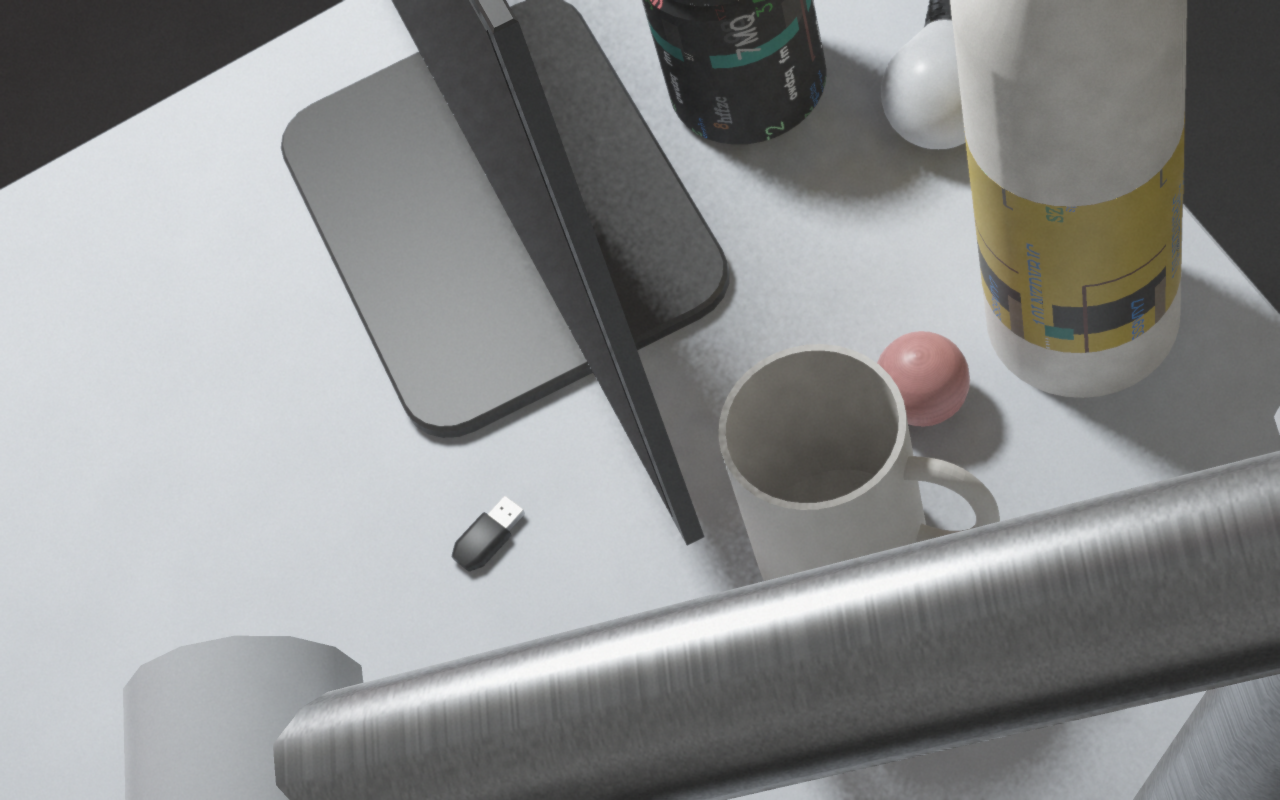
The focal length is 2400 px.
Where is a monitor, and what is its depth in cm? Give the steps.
Position in the image: (463, 250)
Edges: (384, 366), (684, 186)
Apparent span = √((684 - 384)² + (366 - 186)²) = 350 px
Actual span ≈ 17.0 cm
Distance = focal length × actual span / apparent span = 2400 × 17.0 / 350 = 116.6 cm
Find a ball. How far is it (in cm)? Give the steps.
Position in the image: (927, 376)
Edges: (907, 333), (950, 416)
Apparent span = √((950 - 907)² + (416 - 333)²) = 93 px
Actual span ≈ 4.2 cm
Distance = focal length × actual span / apparent span = 2400 × 4.2 / 93 = 108.4 cm
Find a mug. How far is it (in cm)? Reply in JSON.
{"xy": [827, 452], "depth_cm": 106.7}
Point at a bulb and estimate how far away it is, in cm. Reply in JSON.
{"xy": [926, 84], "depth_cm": 111.9}
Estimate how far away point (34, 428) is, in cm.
117.9
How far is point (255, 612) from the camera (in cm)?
110.5
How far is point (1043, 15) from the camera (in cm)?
87.0
